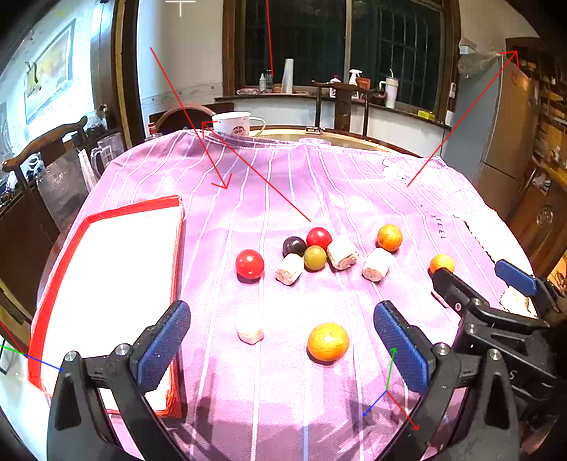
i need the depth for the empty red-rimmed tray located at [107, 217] 281 mm.
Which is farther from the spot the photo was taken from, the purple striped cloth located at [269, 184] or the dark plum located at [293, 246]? The purple striped cloth.
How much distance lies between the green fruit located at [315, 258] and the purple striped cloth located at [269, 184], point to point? 203 mm.
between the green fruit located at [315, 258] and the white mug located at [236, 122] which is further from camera The white mug.
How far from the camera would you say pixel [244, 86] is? 1391 mm.
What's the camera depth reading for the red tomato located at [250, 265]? 216 mm.
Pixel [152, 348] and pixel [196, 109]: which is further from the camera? Pixel [196, 109].
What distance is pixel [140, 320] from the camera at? 178 mm.
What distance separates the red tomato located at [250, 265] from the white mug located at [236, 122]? 416 mm.
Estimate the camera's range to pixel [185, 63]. 1182 mm.
